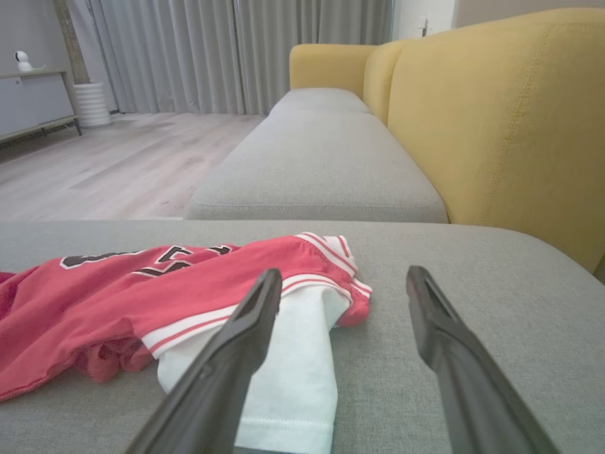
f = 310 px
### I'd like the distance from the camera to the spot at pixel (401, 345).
~0.24 meters

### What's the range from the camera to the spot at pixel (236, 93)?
~3.65 meters

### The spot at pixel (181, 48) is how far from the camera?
~3.51 meters

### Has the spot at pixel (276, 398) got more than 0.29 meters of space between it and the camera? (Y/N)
N

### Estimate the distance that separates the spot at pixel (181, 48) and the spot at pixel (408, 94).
~3.22 meters

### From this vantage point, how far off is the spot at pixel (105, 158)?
~2.18 meters

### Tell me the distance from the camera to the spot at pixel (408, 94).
~1.11 meters

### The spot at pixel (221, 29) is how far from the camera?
~3.39 meters

